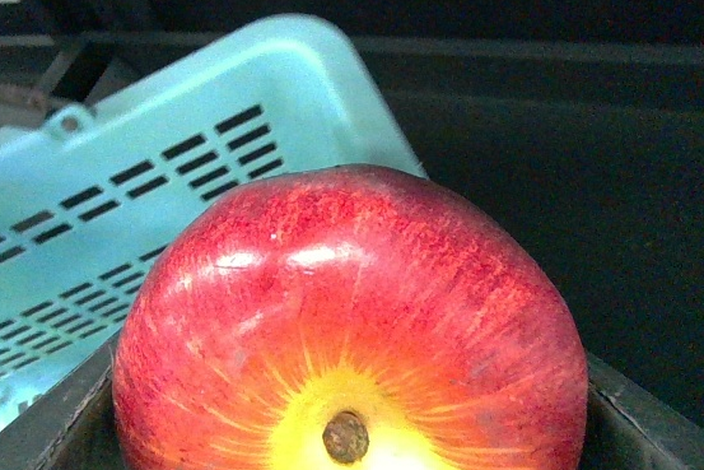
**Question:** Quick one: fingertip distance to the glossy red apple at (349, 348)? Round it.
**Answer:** 4 centimetres.

